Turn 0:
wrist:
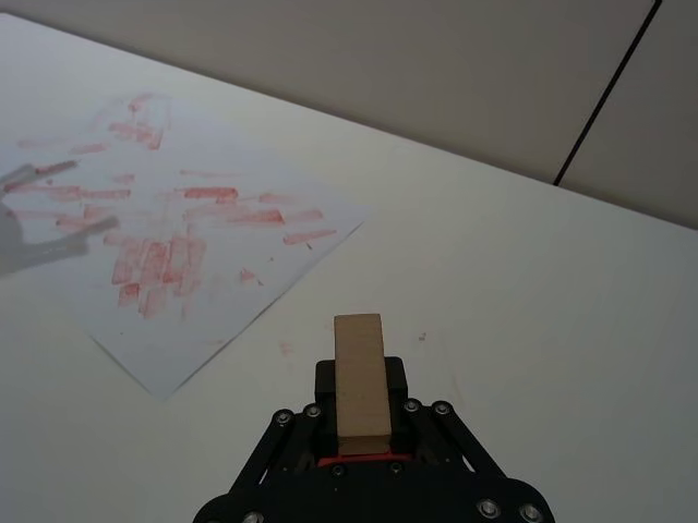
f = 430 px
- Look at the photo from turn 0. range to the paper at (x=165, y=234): 32.5 cm
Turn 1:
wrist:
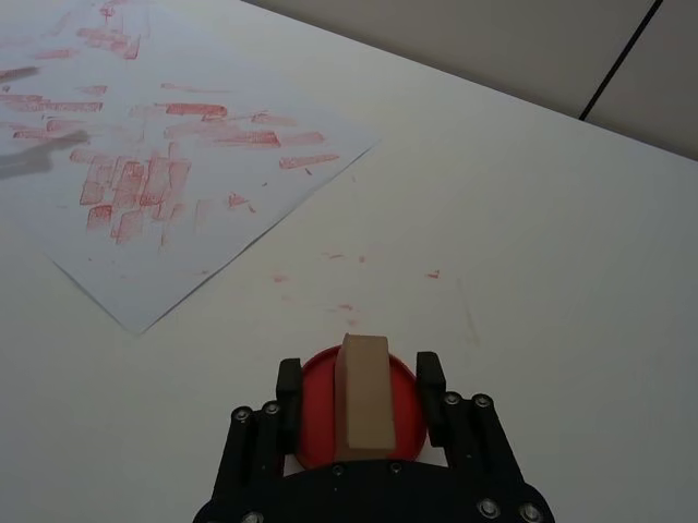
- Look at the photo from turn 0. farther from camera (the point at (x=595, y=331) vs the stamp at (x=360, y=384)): the point at (x=595, y=331)
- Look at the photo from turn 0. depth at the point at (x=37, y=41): 48.4 cm
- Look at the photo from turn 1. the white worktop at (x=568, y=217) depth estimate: 29.7 cm
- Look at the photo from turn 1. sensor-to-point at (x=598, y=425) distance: 21.7 cm
